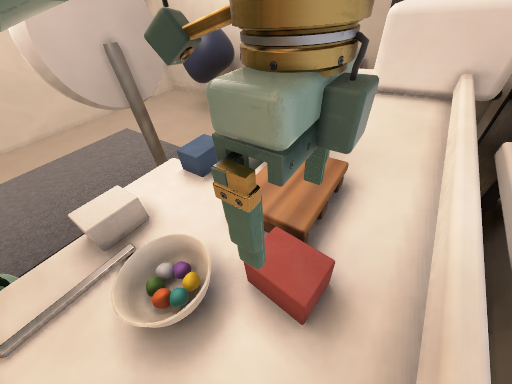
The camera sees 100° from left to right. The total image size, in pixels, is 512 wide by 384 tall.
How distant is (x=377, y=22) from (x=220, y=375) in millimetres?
2469

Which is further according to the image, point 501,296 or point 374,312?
point 501,296

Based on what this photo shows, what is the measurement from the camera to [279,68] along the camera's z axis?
0.103 meters

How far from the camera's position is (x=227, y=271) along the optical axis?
0.319 meters

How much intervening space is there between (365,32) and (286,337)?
7.953 ft

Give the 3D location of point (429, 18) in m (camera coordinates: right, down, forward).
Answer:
(0.497, -0.497, 0.622)

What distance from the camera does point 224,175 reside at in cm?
11.3

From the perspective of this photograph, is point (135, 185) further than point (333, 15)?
Yes

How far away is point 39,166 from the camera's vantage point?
211.4 centimetres

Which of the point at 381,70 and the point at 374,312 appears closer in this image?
the point at 374,312

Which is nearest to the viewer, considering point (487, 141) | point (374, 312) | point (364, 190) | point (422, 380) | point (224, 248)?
point (422, 380)

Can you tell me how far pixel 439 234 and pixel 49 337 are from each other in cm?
51.5

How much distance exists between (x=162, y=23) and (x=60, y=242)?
5.639ft

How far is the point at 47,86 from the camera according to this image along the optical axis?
2.510 meters

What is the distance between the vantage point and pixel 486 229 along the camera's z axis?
1.043 m

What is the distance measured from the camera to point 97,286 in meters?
0.318

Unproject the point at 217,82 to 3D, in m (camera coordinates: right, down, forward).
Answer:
(-0.018, -0.051, 0.102)

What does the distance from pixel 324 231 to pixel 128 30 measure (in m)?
1.206

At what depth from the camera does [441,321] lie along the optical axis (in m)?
0.191

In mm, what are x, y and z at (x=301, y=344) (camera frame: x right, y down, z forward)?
(51, 172, 245)

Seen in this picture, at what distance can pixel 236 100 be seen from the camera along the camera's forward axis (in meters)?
0.097

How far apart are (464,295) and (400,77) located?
0.785m

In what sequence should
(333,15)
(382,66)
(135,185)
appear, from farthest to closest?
(135,185), (382,66), (333,15)
